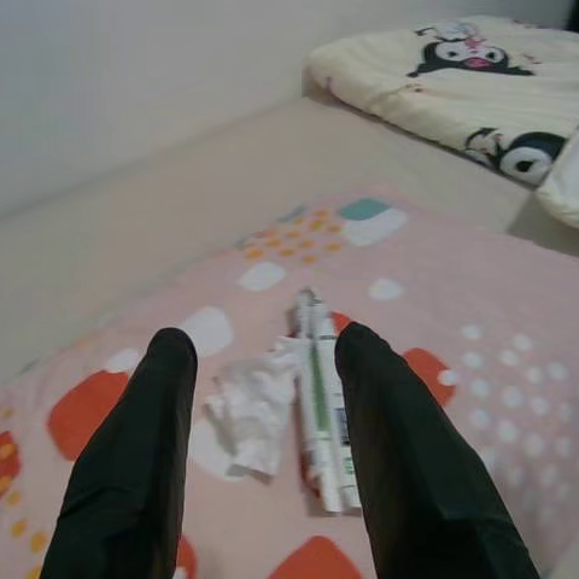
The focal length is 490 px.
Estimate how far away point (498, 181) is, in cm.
72.9
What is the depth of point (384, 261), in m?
0.403
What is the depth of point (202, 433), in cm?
29.9
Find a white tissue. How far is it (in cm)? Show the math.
Position in the image: (252, 407)
Opposite edges: (235, 465), (259, 356)
Span in the image = sqrt((259 - 235)^2 + (465 - 356)^2) = 112 px
Actual span: about 6.8 cm
Distance = focal length * actual span / span in the image = 490 * 6.8 / 112 = 29.8 cm
